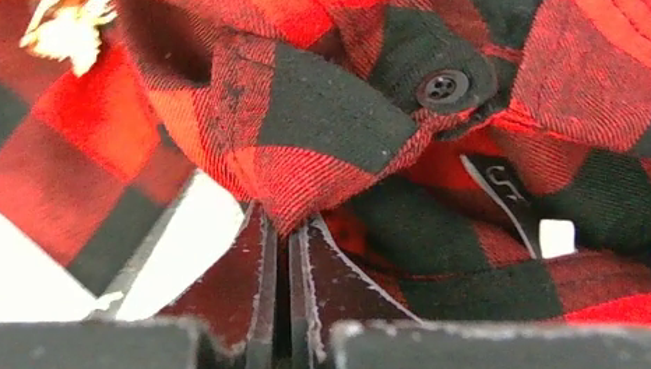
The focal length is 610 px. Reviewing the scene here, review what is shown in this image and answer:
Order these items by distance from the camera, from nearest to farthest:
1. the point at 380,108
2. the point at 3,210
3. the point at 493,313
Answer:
the point at 380,108 → the point at 493,313 → the point at 3,210

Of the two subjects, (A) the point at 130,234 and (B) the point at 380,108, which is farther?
(A) the point at 130,234

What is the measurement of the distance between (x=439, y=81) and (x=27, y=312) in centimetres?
13.5

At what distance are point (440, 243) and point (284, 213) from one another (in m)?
0.06

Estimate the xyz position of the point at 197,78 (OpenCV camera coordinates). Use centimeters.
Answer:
(-3.1, -2.6, 14.3)

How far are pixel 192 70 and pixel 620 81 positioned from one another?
0.10 m

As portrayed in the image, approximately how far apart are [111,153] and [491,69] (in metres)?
0.12

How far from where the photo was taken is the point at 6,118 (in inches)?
7.14

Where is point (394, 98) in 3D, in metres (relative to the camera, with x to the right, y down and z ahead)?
(0.015, -0.020, 0.137)

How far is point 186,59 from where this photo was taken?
0.478 ft

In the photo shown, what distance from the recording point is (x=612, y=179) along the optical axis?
0.506 feet

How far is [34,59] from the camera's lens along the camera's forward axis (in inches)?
7.28

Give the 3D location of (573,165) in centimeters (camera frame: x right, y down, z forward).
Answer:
(6.2, -0.5, 15.4)

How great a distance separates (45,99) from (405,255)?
0.395 ft

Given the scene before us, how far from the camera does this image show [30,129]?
0.18m

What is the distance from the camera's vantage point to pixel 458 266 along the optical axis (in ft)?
0.52

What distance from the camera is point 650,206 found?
0.16 meters

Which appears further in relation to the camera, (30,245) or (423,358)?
(30,245)

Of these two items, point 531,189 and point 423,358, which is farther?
point 531,189

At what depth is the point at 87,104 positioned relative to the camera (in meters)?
0.19

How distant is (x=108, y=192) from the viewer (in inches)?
7.30

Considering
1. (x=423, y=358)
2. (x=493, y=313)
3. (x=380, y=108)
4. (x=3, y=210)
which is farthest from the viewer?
(x=3, y=210)

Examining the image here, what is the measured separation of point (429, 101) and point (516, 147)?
3.5 cm
